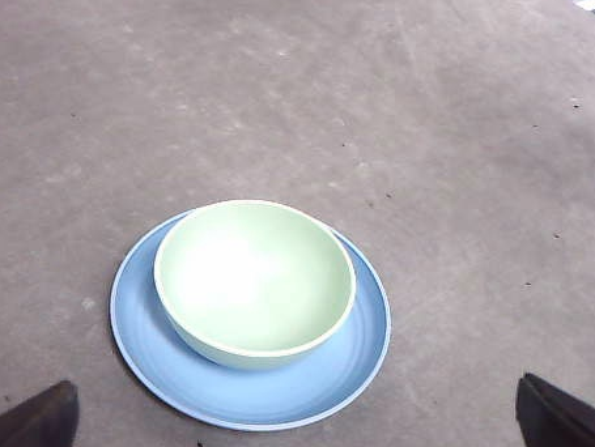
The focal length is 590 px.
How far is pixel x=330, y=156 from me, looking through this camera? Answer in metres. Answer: 0.599 metres
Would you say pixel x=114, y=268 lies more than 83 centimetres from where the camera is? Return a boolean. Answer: false
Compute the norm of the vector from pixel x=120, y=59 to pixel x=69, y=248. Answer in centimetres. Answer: 27.7 centimetres
